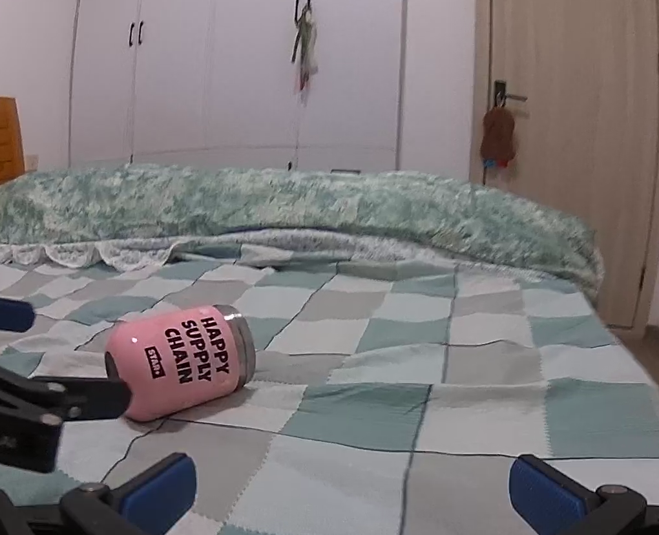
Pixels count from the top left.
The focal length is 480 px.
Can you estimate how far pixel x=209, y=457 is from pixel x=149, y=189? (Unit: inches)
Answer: 36.1 in
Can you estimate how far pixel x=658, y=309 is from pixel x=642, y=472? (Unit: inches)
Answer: 80.6 in
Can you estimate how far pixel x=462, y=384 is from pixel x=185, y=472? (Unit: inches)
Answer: 12.6 in
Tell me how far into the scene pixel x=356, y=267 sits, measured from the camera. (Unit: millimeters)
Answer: 798 mm
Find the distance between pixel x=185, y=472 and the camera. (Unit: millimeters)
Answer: 121 mm
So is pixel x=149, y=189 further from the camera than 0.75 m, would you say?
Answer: Yes
